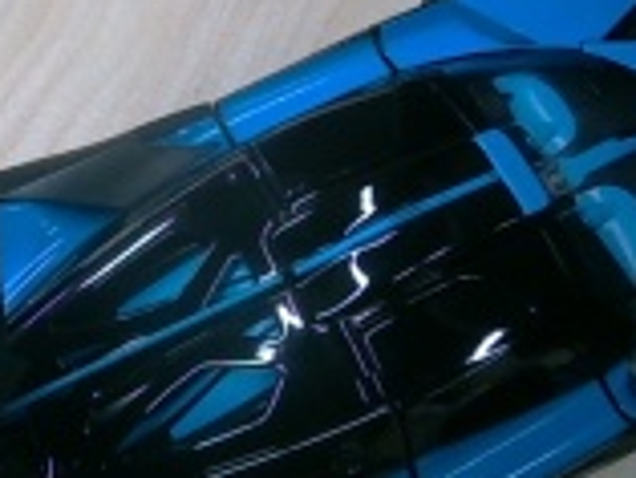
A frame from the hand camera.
Pixel 475,330 and pixel 354,22 differ in depth, and the closer of them is pixel 475,330.
Ranking pixel 26,119 and pixel 411,459 by depth, the farther comes out as pixel 26,119.
From where the picture was taken, pixel 435,204 is about 9.8 cm away.
A straight line from pixel 208,172 to pixel 475,330 would be 3.3 cm long.
